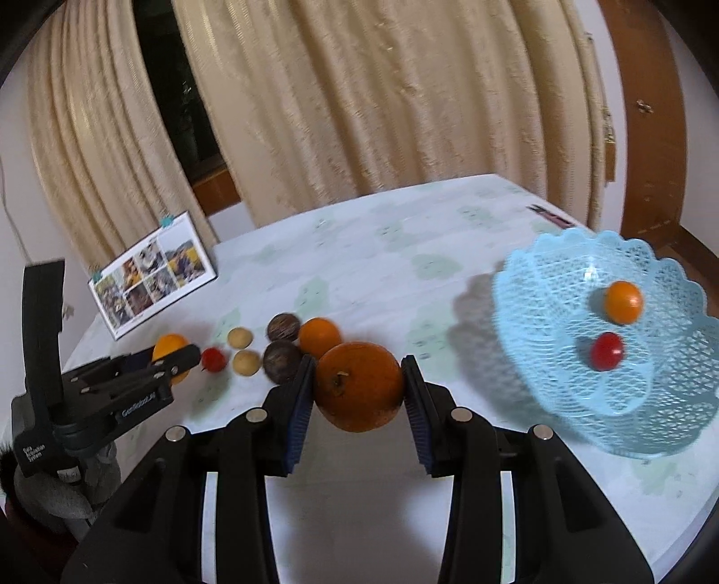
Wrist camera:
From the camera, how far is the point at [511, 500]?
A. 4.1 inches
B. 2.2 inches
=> A. 4.1 inches
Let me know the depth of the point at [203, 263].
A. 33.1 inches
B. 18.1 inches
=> B. 18.1 inches
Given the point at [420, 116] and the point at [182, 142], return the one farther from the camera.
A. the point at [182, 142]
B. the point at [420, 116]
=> A. the point at [182, 142]
